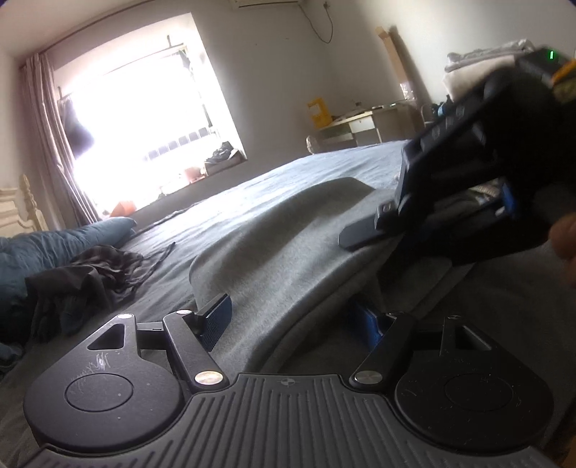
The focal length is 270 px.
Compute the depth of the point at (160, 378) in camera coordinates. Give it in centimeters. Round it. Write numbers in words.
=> Six centimetres.
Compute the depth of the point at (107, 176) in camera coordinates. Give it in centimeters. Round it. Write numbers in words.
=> Two hundred nineteen centimetres.
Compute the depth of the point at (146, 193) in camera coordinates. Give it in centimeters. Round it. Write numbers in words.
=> Two hundred forty-eight centimetres.
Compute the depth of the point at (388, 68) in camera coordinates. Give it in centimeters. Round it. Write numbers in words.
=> One hundred eighty-one centimetres.
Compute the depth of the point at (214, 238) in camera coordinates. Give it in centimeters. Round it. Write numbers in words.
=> Fifty-nine centimetres.
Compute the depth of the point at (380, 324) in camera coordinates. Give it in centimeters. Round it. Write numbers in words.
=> Ten centimetres.
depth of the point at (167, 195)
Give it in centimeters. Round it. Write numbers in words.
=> Two hundred ten centimetres.
